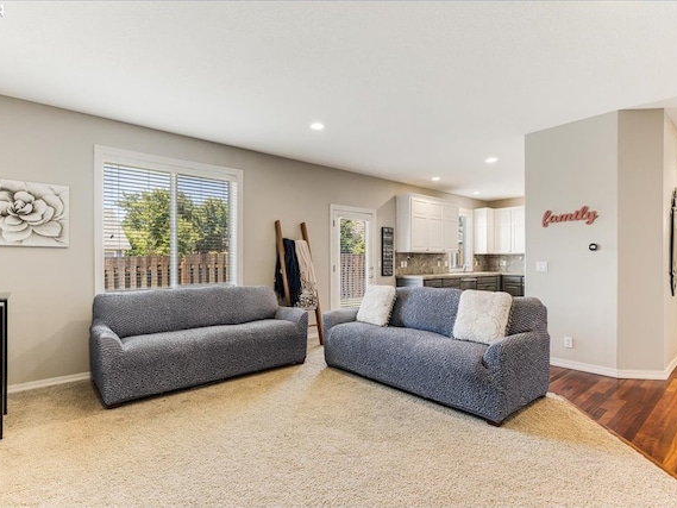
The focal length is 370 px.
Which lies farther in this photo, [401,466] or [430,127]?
[430,127]

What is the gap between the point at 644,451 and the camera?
2.32 metres

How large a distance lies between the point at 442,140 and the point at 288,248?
243cm

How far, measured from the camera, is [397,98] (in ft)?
10.9

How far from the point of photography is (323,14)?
2.16m

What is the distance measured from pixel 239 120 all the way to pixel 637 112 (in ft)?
13.0

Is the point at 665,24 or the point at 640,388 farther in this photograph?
the point at 640,388

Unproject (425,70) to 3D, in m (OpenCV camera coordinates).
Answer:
(0.66, -1.39, 2.83)

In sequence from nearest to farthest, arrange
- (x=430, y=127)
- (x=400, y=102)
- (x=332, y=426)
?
1. (x=332, y=426)
2. (x=400, y=102)
3. (x=430, y=127)

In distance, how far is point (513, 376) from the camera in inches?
108

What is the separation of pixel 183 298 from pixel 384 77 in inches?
113

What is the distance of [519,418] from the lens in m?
2.78

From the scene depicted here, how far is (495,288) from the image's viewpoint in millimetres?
7991

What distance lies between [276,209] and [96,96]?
244 centimetres

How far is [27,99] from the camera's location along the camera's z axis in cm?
330

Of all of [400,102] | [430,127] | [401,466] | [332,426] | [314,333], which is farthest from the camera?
[314,333]

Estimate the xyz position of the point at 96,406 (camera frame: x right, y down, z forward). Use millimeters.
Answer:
(-1943, 1224, 2952)

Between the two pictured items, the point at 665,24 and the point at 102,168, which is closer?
the point at 665,24

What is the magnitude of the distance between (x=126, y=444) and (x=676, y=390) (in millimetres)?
4496

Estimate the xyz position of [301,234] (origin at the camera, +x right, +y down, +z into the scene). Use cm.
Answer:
(-54, -28, 545)

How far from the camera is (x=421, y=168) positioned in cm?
599

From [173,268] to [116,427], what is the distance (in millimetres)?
2023

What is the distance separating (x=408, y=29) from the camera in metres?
2.31
